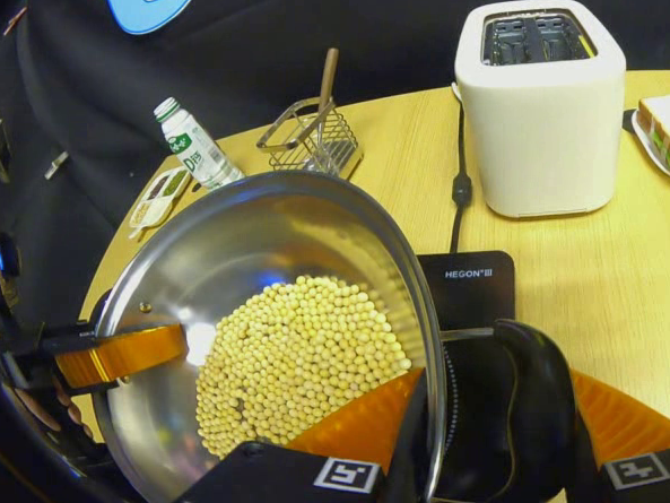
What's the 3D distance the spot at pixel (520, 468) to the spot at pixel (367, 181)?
0.41 meters

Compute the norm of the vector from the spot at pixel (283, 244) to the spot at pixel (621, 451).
0.25 meters

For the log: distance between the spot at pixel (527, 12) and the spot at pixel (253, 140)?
0.57 meters

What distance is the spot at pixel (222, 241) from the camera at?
0.29 meters

